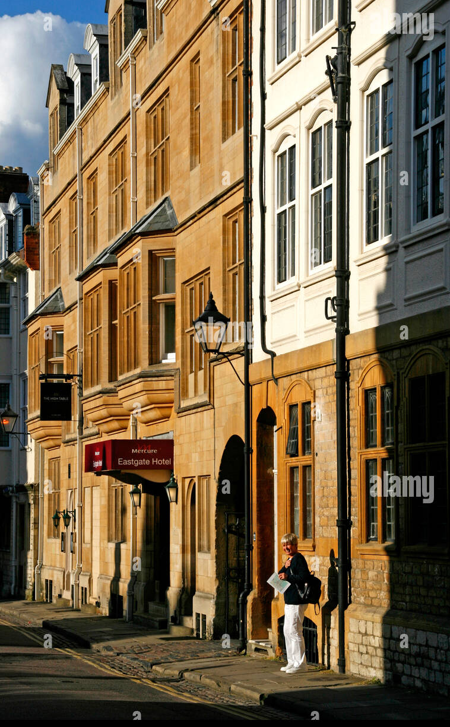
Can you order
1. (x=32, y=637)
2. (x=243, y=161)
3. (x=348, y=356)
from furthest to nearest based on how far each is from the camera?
1. (x=32, y=637)
2. (x=243, y=161)
3. (x=348, y=356)

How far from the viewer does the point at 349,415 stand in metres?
16.8

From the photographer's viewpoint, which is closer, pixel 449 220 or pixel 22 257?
pixel 449 220

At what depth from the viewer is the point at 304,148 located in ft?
61.5

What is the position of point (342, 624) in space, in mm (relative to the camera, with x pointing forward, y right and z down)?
(16380, 1564, 3484)

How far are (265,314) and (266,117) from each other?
3288 millimetres

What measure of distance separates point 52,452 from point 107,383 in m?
10.3

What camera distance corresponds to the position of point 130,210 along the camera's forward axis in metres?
29.4

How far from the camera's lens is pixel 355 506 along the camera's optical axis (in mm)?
16517

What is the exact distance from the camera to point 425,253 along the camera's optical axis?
14.7 m

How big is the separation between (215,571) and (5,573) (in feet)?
93.4

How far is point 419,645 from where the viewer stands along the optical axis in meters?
14.3

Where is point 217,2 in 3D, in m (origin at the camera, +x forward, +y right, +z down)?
(22.97, -0.14, -6.77)

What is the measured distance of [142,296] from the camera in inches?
1030

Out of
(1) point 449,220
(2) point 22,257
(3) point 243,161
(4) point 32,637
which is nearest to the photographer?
(1) point 449,220

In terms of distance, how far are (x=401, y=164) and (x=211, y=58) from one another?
29.8 ft

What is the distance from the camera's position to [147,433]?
1094 inches

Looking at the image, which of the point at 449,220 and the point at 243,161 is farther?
the point at 243,161

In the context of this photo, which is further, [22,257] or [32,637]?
[22,257]

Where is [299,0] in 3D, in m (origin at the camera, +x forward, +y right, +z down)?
(19.10, 1.16, -5.66)

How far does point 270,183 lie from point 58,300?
65.2 ft

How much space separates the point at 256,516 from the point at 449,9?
9.22m

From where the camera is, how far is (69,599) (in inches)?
1450
